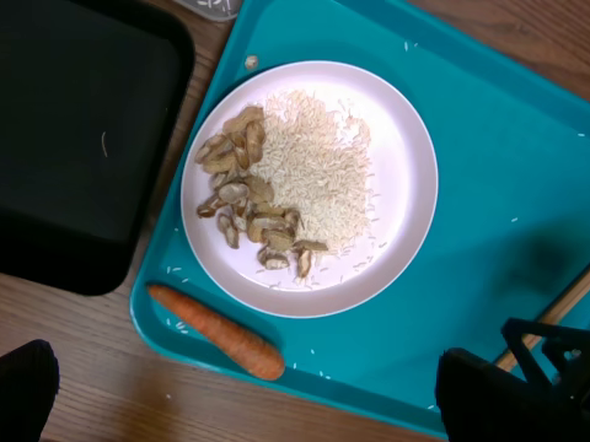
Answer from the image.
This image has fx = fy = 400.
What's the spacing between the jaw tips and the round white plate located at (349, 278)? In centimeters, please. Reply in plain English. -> My estimate: 24.2cm.
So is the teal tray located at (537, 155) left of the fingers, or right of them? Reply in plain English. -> That's right.
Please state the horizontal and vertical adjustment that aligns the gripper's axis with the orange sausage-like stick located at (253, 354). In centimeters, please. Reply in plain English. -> To line the gripper up with the orange sausage-like stick located at (253, 354) in its own frame, it should move 0.5cm to the right and 15.5cm down.
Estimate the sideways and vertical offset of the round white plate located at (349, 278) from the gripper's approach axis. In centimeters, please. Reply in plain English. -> The alignment correction needed for the round white plate located at (349, 278) in the gripper frame is 8.2cm to the right and 11.0cm down.
